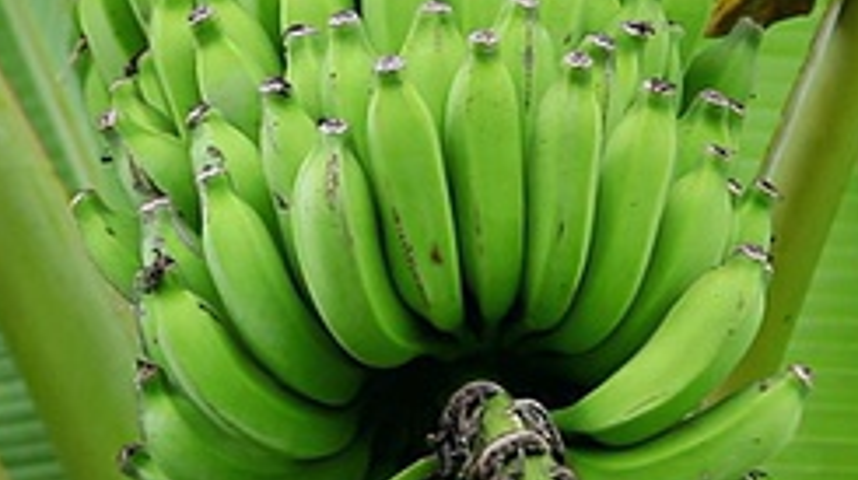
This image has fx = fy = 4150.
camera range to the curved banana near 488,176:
1.85 m.
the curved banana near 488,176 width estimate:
0.03 m.
